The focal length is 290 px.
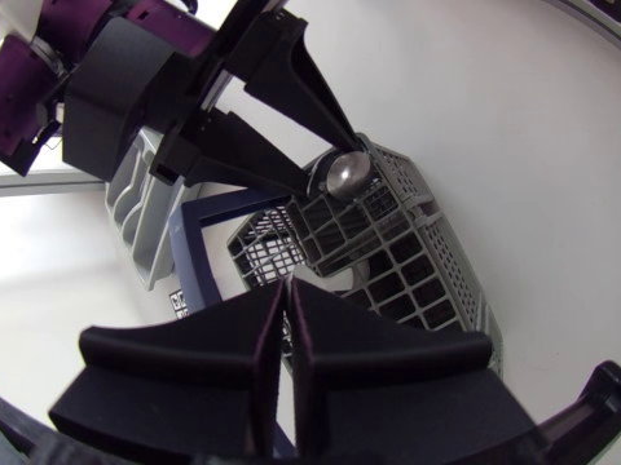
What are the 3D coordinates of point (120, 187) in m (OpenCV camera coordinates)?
(-0.444, -0.099, 0.580)

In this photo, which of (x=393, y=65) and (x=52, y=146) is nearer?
(x=393, y=65)

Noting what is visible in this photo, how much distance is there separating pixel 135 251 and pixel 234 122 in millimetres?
459

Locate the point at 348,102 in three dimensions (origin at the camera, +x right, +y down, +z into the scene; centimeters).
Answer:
(4.3, -13.7, 28.9)

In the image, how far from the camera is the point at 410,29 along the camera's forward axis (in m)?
0.23

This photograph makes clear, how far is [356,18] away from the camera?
263 mm

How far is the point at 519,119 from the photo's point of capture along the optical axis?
19.9 cm

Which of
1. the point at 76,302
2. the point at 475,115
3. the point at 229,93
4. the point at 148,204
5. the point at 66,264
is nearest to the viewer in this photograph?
the point at 475,115

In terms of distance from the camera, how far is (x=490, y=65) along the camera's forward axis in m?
0.20

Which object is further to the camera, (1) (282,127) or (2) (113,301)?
(2) (113,301)

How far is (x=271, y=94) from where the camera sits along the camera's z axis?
133mm

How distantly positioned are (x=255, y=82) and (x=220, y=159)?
0.164 feet

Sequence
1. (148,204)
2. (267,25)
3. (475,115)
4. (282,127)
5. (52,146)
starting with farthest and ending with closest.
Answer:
(52,146)
(148,204)
(282,127)
(475,115)
(267,25)

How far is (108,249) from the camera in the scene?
0.83 meters

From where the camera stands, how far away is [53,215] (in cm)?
77.9

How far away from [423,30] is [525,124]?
0.448 ft

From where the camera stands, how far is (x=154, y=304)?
24.16 inches

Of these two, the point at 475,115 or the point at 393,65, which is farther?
the point at 393,65

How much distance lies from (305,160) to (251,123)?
0.10 metres

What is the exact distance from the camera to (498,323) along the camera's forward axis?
0.23 m

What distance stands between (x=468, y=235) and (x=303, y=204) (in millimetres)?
162

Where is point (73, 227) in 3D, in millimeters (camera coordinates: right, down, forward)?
(-844, 1, 798)

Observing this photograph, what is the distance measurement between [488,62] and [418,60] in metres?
0.07
